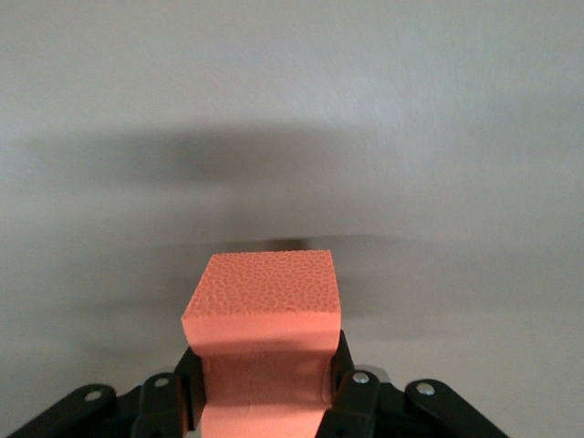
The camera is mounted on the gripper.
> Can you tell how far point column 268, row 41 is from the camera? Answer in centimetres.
Its depth is about 17.7 cm.
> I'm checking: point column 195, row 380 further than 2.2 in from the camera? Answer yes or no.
yes
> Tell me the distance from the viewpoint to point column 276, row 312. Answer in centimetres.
About 12.8 cm.
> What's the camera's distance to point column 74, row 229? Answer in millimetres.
The camera is 201 mm from point column 74, row 229.
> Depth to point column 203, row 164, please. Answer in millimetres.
Point column 203, row 164 sits about 191 mm away.
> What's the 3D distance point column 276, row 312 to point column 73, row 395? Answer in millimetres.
Just about 68 mm.
